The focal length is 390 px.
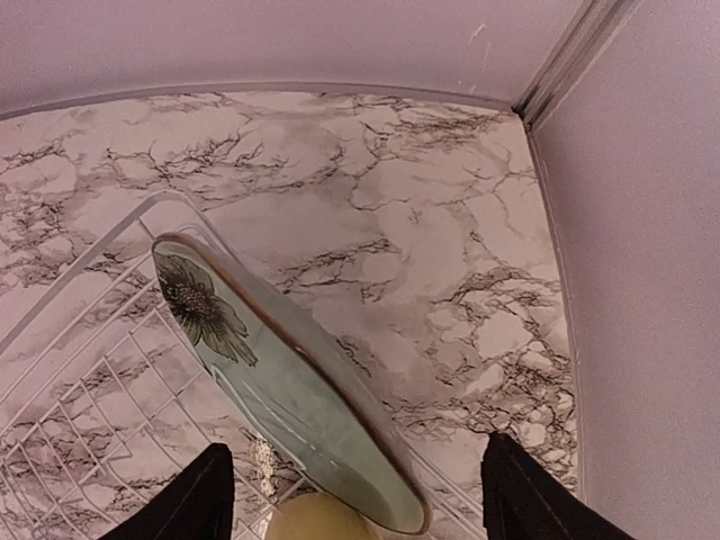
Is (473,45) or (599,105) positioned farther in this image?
(473,45)

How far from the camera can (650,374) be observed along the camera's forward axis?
0.834ft

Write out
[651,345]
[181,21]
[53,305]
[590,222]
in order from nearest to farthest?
[651,345] → [53,305] → [181,21] → [590,222]

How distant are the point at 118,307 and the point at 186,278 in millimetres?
147

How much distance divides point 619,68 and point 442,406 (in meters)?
0.36

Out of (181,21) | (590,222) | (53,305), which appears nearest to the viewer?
(53,305)

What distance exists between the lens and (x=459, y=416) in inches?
11.70

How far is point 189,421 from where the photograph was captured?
27.2 cm

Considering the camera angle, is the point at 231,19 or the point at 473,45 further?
the point at 473,45

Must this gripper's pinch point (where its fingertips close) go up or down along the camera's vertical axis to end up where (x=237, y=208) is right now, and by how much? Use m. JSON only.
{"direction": "up", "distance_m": 0.104}

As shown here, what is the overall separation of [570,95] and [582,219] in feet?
0.48

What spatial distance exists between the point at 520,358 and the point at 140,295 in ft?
1.11

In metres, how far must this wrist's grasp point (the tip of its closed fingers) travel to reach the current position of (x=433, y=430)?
0.22

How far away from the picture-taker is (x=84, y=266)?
0.30 metres

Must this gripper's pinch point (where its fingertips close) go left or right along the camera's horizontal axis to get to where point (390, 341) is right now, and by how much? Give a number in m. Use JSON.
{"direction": "right", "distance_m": 0.032}

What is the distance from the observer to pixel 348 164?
0.36 meters

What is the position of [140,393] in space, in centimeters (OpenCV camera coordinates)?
(-17.1, 10.2, 27.2)

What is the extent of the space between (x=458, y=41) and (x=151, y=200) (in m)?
0.35

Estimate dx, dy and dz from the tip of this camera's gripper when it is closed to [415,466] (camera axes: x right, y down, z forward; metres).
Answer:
(0.051, 0.108, 0.187)

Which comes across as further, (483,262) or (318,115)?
(318,115)

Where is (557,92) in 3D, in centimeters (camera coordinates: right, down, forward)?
(24.3, -20.5, 38.0)

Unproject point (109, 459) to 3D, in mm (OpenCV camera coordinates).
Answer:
(-199, 158, 250)

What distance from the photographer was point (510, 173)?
38.3 centimetres

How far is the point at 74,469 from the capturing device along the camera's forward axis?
0.789ft

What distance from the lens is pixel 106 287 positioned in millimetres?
296

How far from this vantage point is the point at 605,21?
0.902 feet

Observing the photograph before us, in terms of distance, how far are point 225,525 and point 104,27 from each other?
1.434 ft
